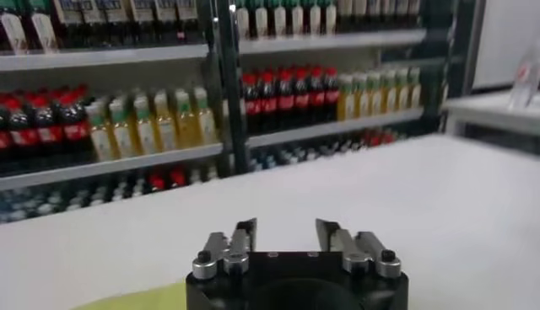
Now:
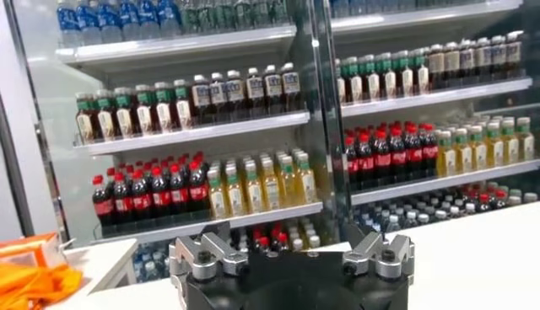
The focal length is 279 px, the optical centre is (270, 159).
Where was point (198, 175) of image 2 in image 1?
[74, 111]
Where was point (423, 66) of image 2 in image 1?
[331, 5]
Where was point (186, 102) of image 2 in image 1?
[45, 16]
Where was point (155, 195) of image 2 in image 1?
[15, 133]
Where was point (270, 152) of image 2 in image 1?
[171, 90]
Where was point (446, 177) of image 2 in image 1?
[345, 121]
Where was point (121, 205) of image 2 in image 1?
out of view
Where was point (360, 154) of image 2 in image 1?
[263, 95]
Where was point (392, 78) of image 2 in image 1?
[300, 15]
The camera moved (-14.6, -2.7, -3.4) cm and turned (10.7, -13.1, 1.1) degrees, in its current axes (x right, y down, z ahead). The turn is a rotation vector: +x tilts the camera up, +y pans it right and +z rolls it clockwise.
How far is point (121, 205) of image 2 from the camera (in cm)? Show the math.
Same point in image 1: out of view, so can't triangulate
Estimated depth ≈ 104.1 cm
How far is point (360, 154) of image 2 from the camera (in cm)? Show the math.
Same point in image 1: (263, 95)
Lens distortion: small
With the camera's turn undone = (263, 95) rotated by (-10.7, 13.1, -1.1) degrees = (326, 147)
Shift in x = 326 - 360 = -34 px
Pixels from centre = 326 - 270 = 56 px
Depth = (focal length * move right - pixels from centre * move ahead) / shift = (279 * (-14.6) - 56 * (-3.4)) / (-34) = (-4073.4 - (-190.4)) / (-34) = -3883 / (-34) = 114.2 cm
